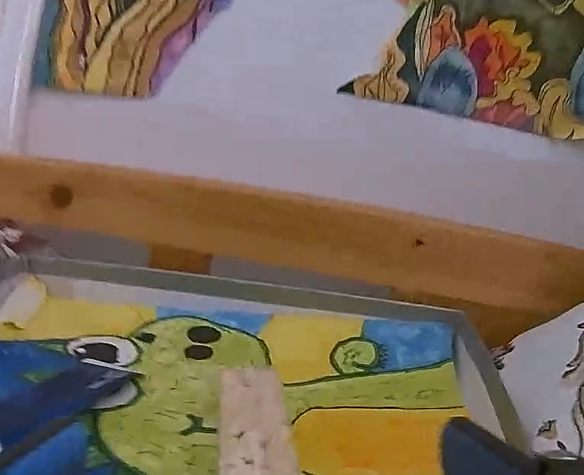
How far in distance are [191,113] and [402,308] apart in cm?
24.8

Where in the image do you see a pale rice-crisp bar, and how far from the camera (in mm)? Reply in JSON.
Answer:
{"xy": [256, 461], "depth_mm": 238}

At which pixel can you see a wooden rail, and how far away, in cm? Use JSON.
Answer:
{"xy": [256, 209], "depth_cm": 42.7}

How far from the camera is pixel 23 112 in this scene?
1.654 feet

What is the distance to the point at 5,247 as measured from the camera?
0.423 meters

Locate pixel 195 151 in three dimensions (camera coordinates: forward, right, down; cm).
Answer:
(49.6, -8.5, -7.7)

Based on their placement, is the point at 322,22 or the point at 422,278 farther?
the point at 322,22

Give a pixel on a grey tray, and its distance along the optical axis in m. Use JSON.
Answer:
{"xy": [483, 371], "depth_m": 0.340}

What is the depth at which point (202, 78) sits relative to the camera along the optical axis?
48.8cm

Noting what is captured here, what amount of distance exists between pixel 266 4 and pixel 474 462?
44.7cm

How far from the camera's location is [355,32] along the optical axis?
1.541 ft

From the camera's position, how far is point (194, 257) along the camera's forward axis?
437mm

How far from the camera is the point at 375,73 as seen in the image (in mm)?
472

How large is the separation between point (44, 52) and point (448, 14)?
1.228ft

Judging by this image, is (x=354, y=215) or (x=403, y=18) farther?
(x=403, y=18)

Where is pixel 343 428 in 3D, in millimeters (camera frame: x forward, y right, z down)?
(316, 31, 110)

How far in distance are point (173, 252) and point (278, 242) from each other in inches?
3.27

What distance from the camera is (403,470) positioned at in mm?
282

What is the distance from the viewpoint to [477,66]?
46.3cm

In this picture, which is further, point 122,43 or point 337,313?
point 122,43
